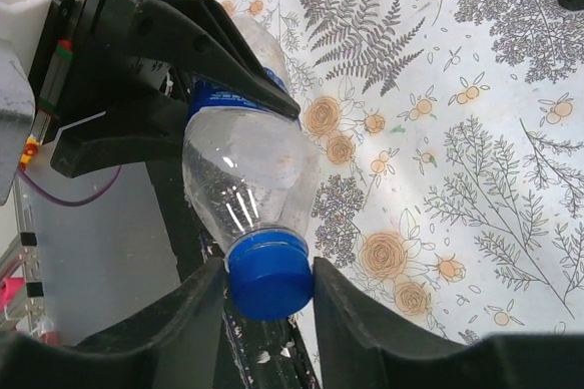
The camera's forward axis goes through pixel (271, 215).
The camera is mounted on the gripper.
Input: Where would the blue label be in the camera's coordinate system (x right, y up, z forward)? Give x, y, z in inches.
Output: (-1.3, 2.4, 7.7)
